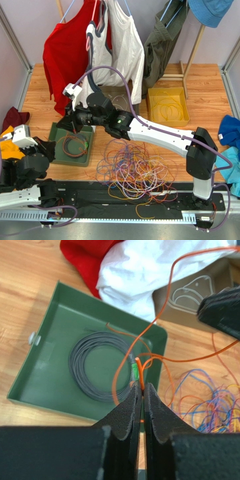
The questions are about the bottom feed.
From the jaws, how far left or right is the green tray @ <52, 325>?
15.5 centimeters to the left to line up with the green tray @ <52, 325>.
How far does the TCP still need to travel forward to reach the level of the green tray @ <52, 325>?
Still 19.8 centimeters.
